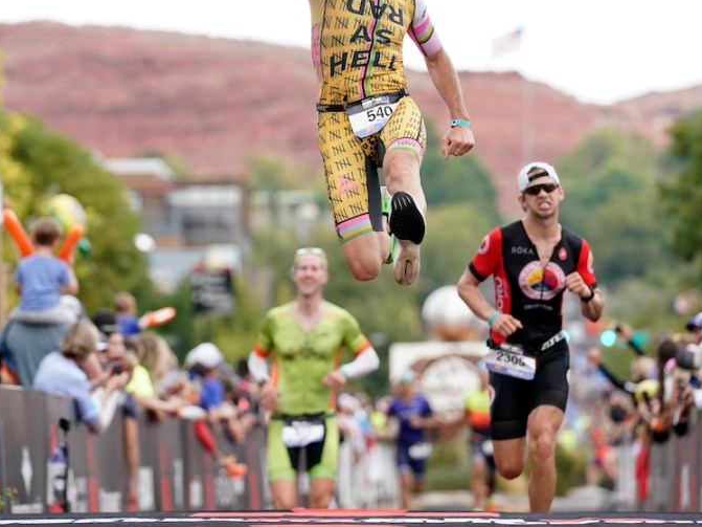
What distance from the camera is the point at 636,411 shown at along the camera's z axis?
63.0 ft

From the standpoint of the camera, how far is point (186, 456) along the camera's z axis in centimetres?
1800

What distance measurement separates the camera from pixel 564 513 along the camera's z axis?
831 centimetres

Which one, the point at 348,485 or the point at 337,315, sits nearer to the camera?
the point at 337,315

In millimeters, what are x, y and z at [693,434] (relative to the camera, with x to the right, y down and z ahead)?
(2912, 1451, 14999)

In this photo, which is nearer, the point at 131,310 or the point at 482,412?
the point at 131,310

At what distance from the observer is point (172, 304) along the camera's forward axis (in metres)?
79.8

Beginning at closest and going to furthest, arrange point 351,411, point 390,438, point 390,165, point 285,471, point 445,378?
point 390,165 → point 285,471 → point 351,411 → point 390,438 → point 445,378

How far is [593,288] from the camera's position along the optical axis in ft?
33.6

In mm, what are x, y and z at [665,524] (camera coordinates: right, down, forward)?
(1374, 1137, 7694)

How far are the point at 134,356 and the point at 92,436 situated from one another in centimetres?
174

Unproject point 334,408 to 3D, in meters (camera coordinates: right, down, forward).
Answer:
(-0.11, 0.98, 11.96)

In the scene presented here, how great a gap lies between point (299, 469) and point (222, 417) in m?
6.02

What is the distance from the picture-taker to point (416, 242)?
914 centimetres

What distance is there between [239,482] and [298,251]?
853cm

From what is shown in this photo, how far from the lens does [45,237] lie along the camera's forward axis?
1450 cm

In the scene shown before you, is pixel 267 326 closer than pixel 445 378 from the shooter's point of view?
Yes

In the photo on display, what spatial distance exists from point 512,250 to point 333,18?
1.88 m

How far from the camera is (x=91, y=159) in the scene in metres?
68.8

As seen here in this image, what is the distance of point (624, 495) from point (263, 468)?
525 cm

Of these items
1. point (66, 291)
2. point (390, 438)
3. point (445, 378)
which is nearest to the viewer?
point (66, 291)

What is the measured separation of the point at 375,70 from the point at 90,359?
505cm

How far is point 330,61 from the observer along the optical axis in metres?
9.39
